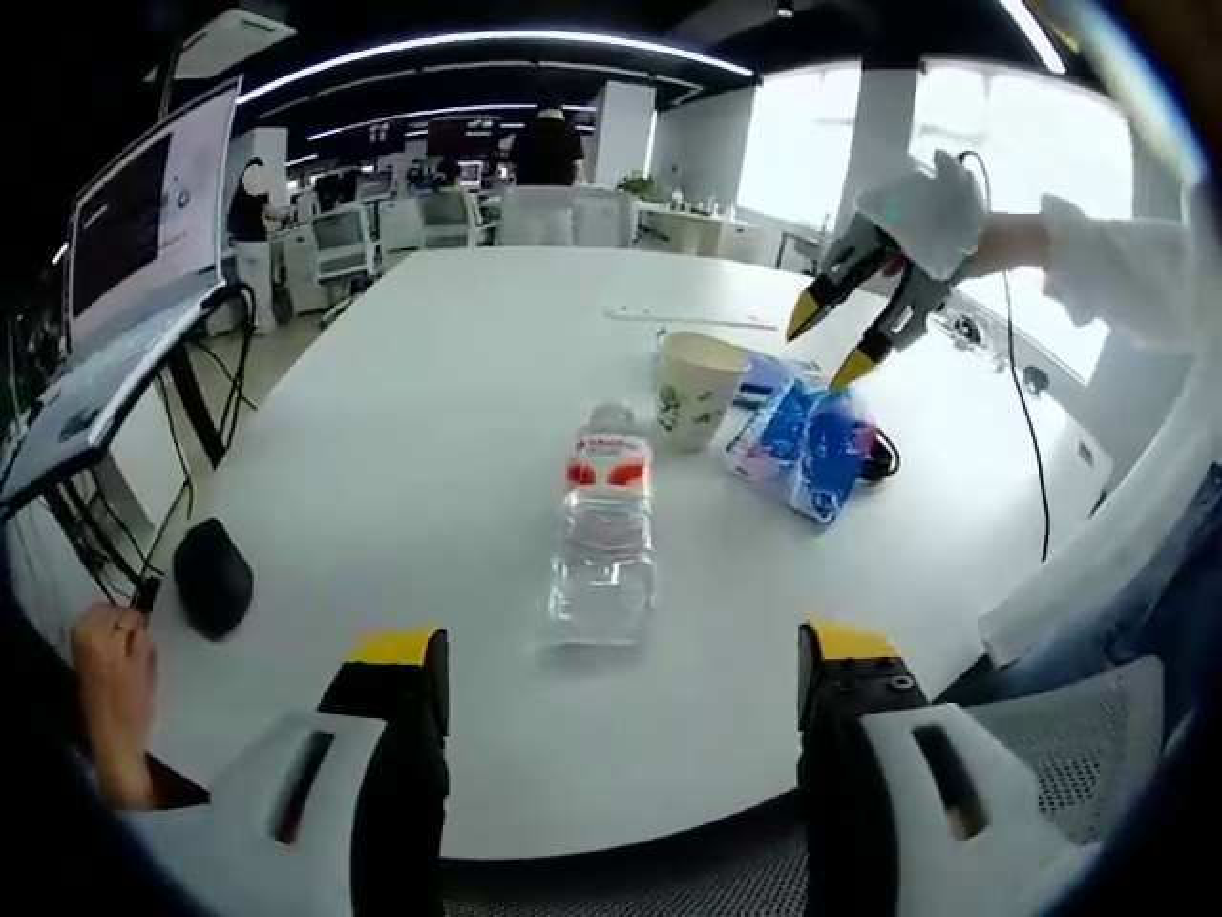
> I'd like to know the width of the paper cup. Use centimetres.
5.8
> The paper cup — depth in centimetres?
28.1
